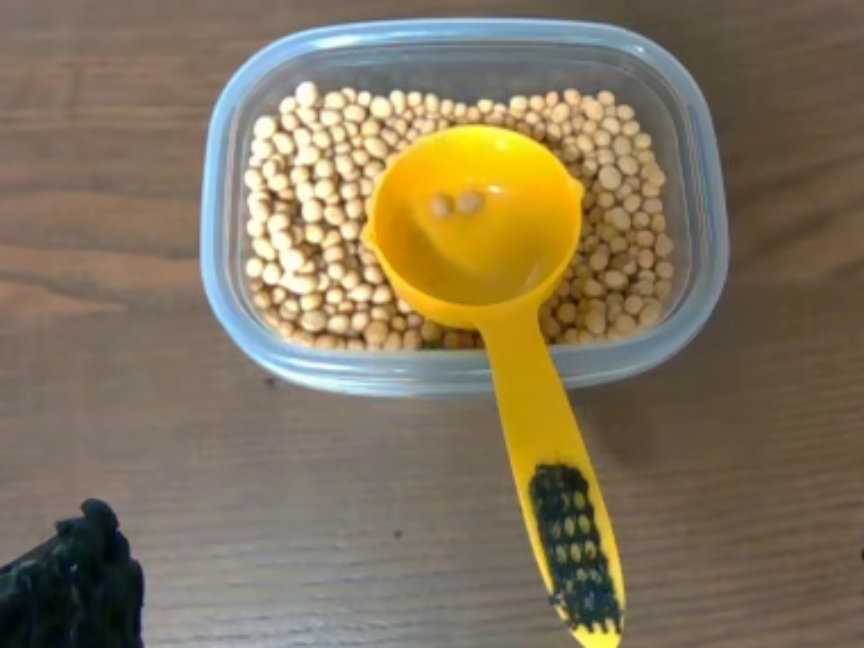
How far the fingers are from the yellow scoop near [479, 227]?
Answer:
6.7 inches
